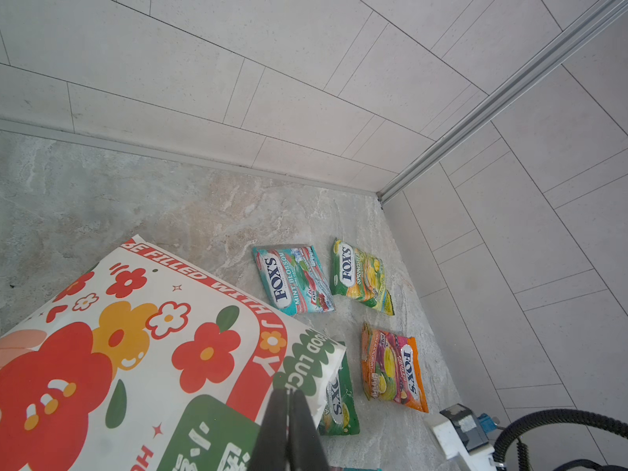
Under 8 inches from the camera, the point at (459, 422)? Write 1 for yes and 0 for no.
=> 0
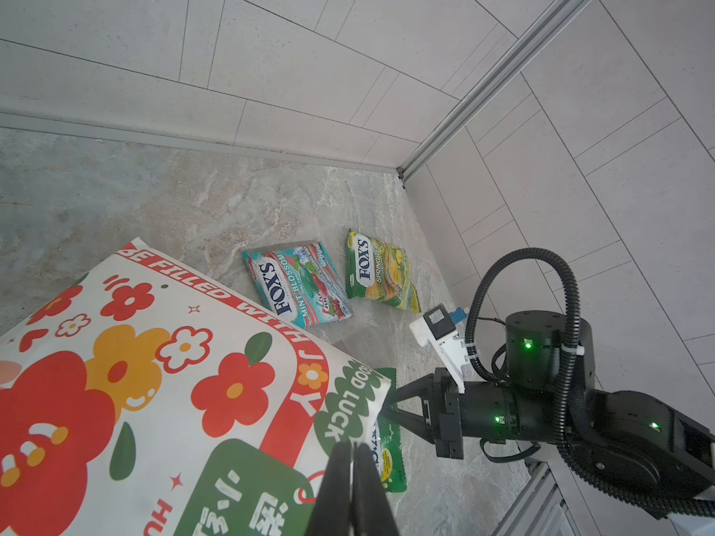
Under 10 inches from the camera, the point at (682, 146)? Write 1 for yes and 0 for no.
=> 0
